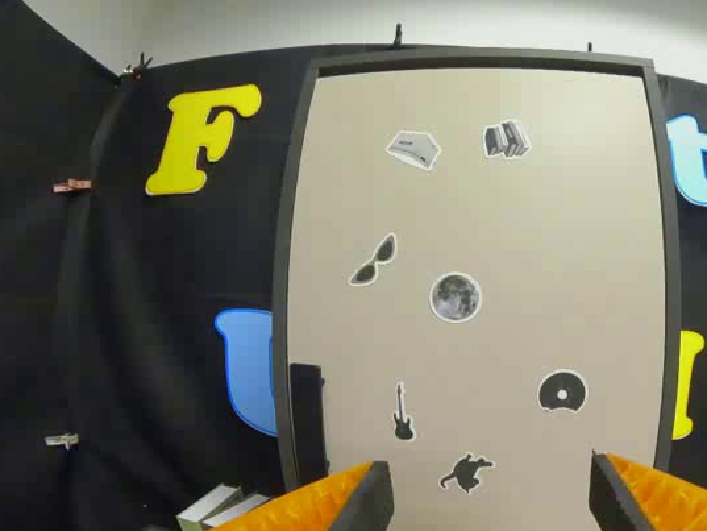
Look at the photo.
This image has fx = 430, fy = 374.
From this vantage point, how far off is the shut cabinet door at column 479, row 340? [mm]
Answer: The shut cabinet door at column 479, row 340 sits about 354 mm away.
camera to the point at column 618, row 106 distance pls
[mm]
Answer: Close to 339 mm.
Compare the depth of the point at column 406, row 8 and the point at column 633, row 99. Which is farther?
Answer: That's the point at column 406, row 8.
